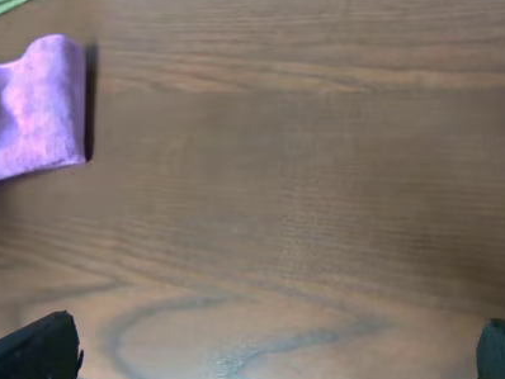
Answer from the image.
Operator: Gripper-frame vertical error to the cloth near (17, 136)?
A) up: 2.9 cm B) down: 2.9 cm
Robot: B)
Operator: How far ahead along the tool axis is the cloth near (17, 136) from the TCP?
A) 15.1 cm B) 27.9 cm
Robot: B)
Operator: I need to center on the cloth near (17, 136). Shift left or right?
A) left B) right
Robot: A)
